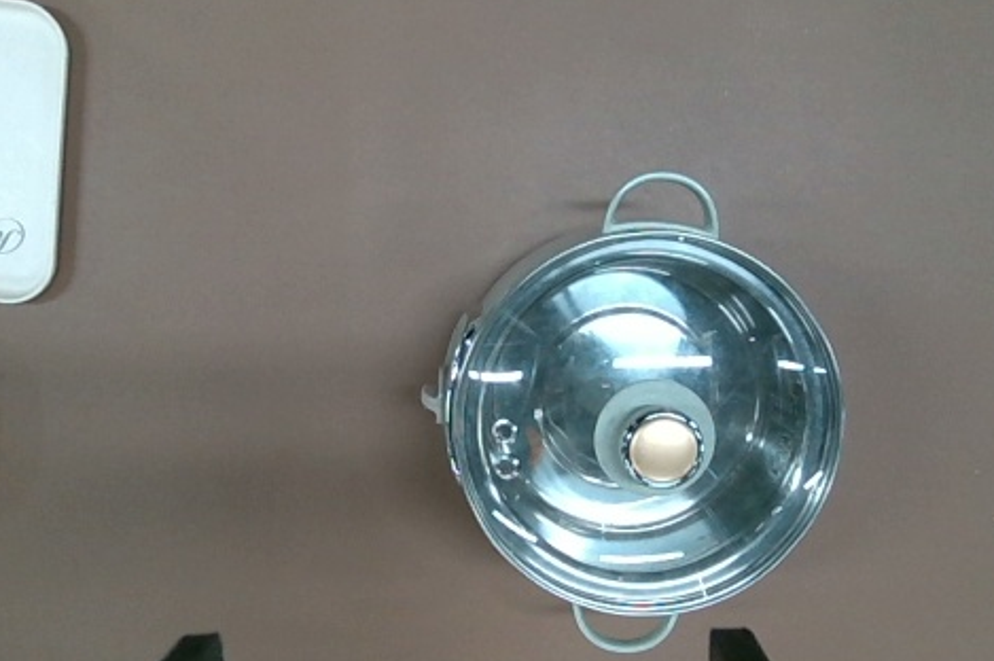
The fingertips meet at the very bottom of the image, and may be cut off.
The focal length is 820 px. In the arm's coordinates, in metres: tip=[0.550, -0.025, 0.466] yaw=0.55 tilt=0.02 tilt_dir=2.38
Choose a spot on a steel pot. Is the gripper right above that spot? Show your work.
Steel pot: pixel (636, 401)
Where the gripper would land: (503, 377)
Error right in the picture ~ 0.078 m
Error up in the picture ~ -0.002 m
Picture right, in the arm's axes = (cos(yaw), sin(yaw)) = (cos(0.55), sin(0.55)) = (0.853, 0.523)
Picture up, in the arm's axes = (-sin(yaw), cos(yaw)) = (-0.523, 0.853)
Move = error right * picture right + error up * picture up = 0.078 * (0.853, 0.523) + (-0.002) * (-0.523, 0.853) = (0.068, 0.039) m
Target = tip + move = (0.550, -0.025) + (0.068, 0.039) = (0.618, 0.014) m
Length of the move = sqrt(0.068**2 + 0.039**2) = 0.078 m
Lined up (within 0.02 m)? 0.078 >= 0.02, so no
